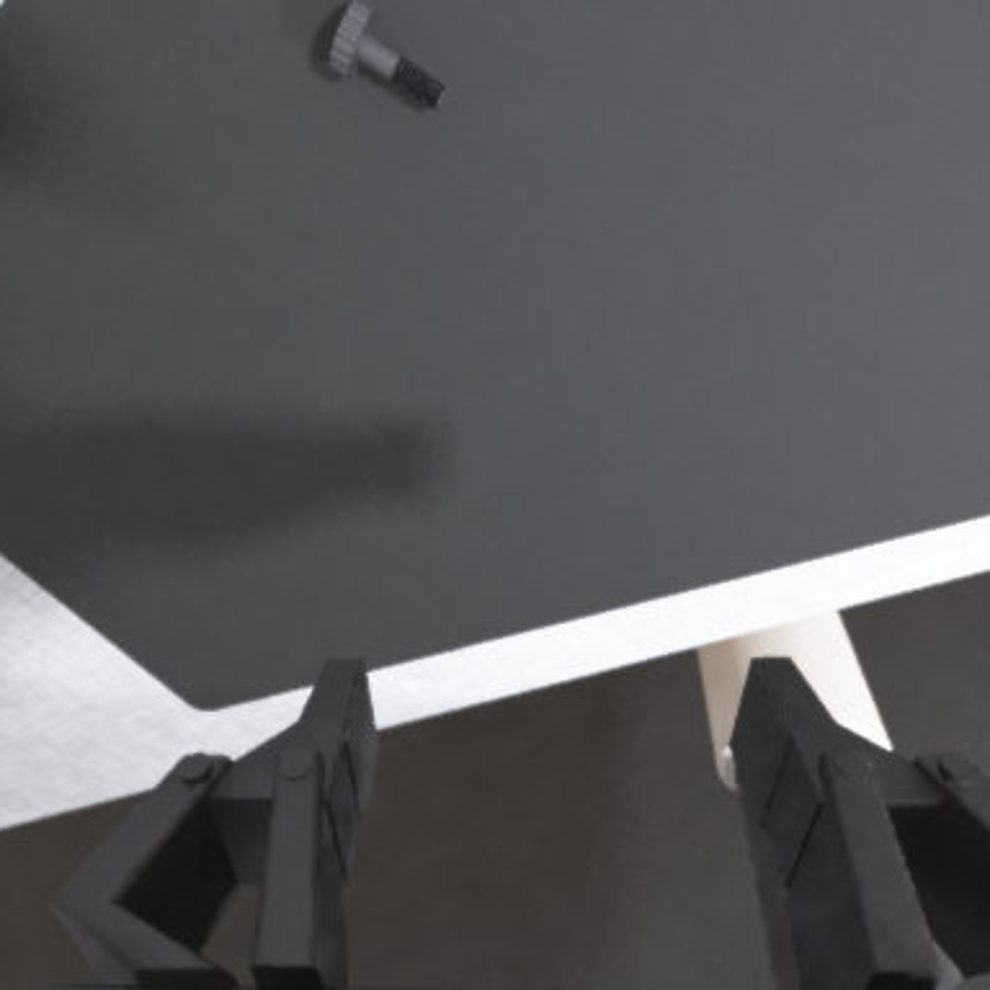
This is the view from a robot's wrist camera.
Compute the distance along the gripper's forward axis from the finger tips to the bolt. 0.133 m
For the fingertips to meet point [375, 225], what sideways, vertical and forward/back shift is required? 0.053 m left, 0.059 m up, 0.154 m forward
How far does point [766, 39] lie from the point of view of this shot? 0.183 m
